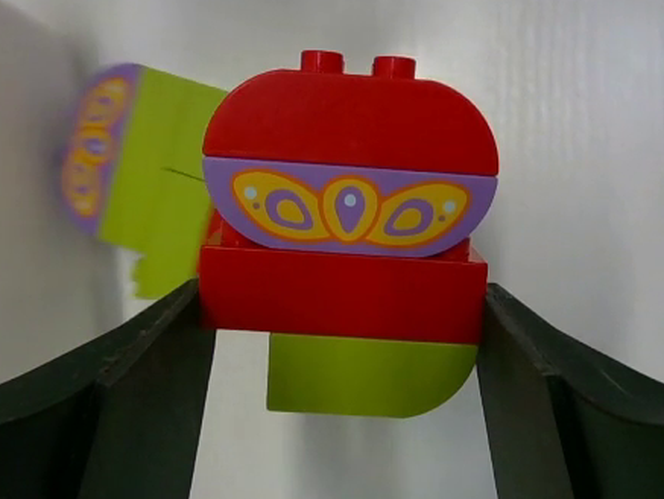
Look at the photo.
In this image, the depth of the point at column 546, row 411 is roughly 8.5 cm.
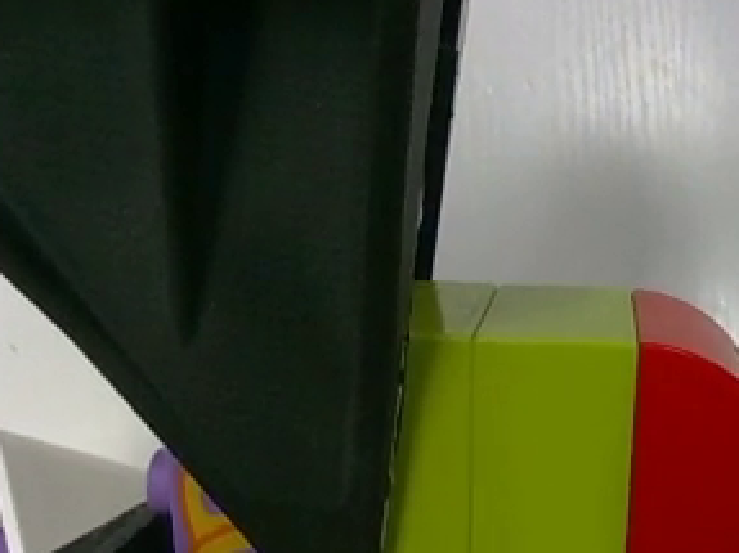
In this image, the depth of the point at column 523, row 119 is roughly 32.5 cm.
